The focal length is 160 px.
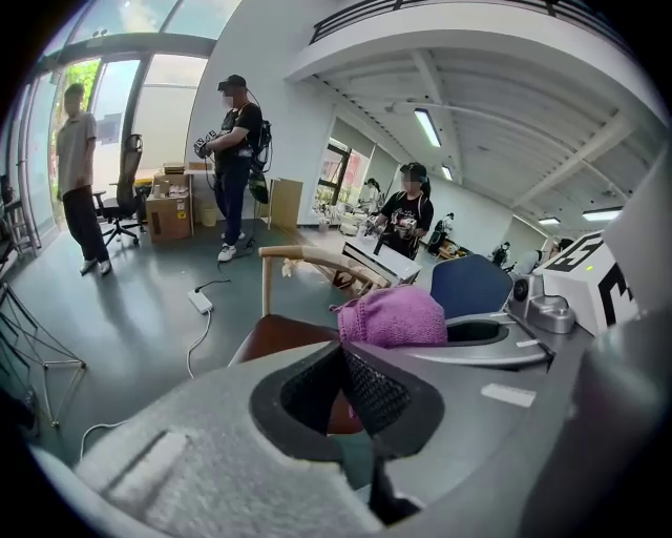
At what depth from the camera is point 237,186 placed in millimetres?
1102

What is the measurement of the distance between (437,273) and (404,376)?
2.911 ft

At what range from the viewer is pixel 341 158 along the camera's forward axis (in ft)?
10.788

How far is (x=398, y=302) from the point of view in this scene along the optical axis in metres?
0.121

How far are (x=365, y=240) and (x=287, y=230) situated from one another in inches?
67.87

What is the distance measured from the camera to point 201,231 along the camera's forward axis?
5.211ft

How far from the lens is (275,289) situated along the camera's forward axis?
1.235m

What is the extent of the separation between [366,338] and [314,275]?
149.9 cm

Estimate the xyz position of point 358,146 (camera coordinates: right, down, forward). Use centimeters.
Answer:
(46.4, -296.4, 335.5)

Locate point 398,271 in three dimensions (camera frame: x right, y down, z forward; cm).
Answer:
(40.5, 3.4, 105.4)

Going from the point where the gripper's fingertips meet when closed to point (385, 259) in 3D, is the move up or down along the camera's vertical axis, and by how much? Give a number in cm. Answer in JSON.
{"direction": "up", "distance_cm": 11.1}

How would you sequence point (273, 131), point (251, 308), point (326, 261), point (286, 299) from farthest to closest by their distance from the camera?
point (273, 131), point (286, 299), point (251, 308), point (326, 261)

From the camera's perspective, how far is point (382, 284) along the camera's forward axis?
17.16 inches

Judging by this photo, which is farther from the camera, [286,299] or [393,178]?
[393,178]

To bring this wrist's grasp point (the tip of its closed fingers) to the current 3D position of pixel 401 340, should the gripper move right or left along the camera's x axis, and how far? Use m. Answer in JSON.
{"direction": "right", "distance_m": 0.036}

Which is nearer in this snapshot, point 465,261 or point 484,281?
point 484,281

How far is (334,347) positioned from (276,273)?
144.4 centimetres

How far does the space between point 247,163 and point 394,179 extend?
16.739ft

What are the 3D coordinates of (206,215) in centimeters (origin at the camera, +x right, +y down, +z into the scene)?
(-177.9, -67.9, 170.0)

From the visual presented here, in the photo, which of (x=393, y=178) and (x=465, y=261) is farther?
(x=393, y=178)

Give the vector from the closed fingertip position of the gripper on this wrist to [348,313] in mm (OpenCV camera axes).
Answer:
(-1, -15, 16)

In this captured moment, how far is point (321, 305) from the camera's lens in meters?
1.248

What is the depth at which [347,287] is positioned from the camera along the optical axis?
1772 millimetres

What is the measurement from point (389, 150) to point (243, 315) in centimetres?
503.0

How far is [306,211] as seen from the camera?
3.242 metres

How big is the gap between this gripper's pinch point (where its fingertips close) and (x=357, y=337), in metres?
0.006

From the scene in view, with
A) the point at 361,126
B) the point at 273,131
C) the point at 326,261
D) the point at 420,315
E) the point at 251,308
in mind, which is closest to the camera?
the point at 420,315
